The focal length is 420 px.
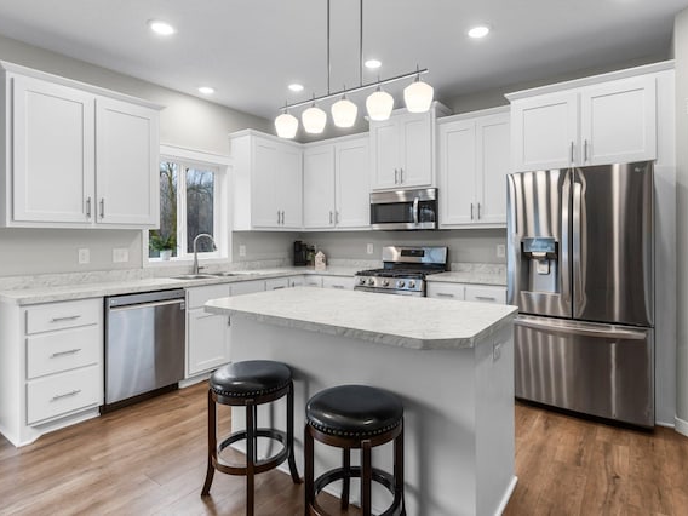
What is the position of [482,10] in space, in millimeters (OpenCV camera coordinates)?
(910, -1625, 2745)

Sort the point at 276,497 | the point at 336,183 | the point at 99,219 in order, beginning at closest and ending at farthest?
the point at 276,497 < the point at 99,219 < the point at 336,183

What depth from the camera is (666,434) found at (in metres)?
2.72

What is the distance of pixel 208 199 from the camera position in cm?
472

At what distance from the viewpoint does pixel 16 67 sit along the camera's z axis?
287 cm

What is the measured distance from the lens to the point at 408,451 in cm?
185

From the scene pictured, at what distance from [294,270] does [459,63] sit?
2700 mm

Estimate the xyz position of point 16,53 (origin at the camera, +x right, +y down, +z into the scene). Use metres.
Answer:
(-2.42, -1.51, 3.18)

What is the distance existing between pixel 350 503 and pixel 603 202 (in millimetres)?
2471

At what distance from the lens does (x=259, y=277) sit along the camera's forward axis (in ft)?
14.0

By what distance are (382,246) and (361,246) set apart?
0.30 m

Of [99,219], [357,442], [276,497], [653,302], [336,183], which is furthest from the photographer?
[336,183]

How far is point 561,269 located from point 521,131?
3.79ft

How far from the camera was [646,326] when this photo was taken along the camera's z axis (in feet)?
8.97

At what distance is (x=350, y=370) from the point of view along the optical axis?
2.03 m

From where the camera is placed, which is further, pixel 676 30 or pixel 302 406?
pixel 676 30

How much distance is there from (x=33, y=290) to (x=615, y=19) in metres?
4.52

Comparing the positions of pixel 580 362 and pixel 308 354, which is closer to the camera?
pixel 308 354

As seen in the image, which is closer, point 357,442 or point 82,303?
point 357,442

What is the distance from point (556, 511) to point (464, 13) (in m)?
2.94

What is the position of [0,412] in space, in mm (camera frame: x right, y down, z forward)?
(-2357, 1061, 2952)

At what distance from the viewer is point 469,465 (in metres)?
1.68

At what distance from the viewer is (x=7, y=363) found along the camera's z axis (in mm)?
2870
